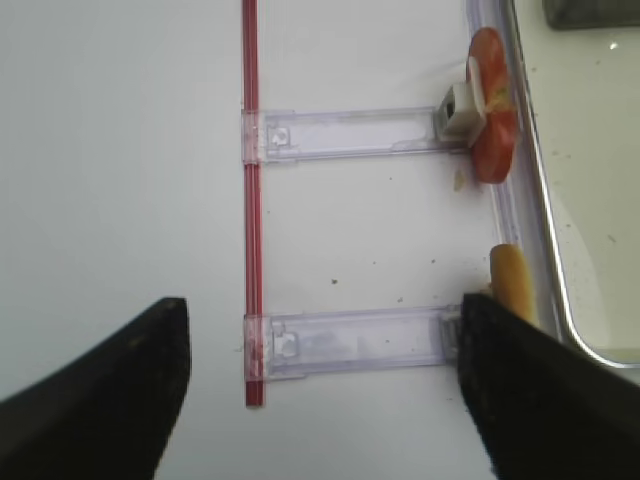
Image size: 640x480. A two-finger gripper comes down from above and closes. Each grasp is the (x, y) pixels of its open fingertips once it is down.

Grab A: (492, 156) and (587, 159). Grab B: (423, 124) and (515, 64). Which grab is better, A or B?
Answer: B

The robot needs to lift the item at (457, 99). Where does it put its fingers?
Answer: [[422, 115], [525, 112]]

